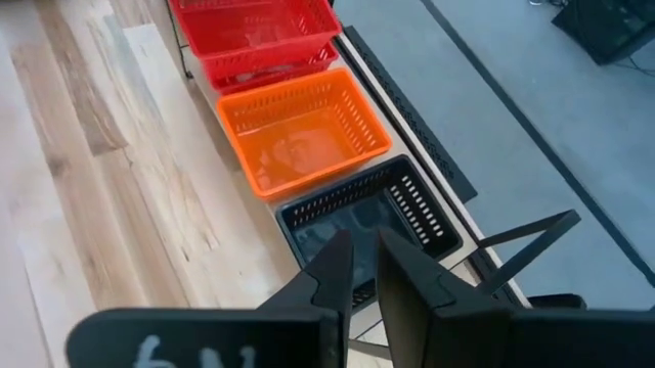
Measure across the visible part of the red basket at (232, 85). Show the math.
Actual size ≈ 14.4 cm
Opposite edges: (219, 90), (336, 53)
Size in pixels = sqrt((336 - 219)^2 + (90 - 53)^2) = 123 px
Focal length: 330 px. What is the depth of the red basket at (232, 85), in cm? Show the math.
Distance from the camera = focal length * actual size / size in pixels = 330 * 14.4 / 123 = 38.6 cm
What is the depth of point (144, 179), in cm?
39.1
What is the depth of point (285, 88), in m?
0.356
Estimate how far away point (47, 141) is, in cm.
38.3
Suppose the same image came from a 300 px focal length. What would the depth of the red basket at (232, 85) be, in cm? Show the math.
Distance from the camera = focal length * actual size / size in pixels = 300 * 14.4 / 123 = 35.1 cm
